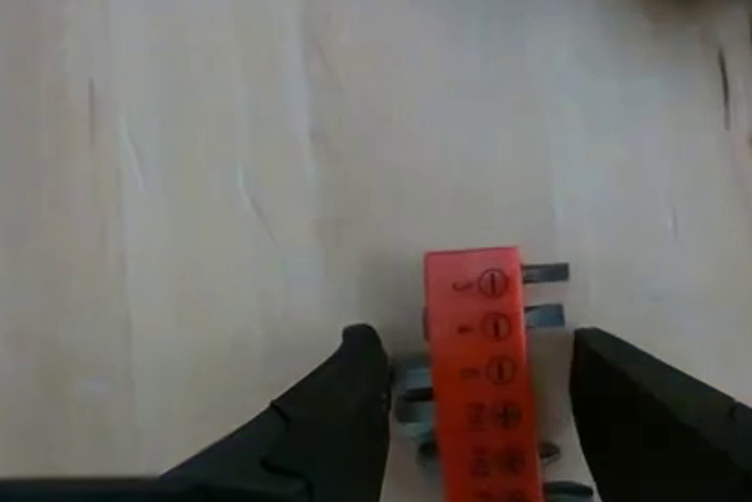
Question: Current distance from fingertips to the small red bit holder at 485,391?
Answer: 1.5 centimetres

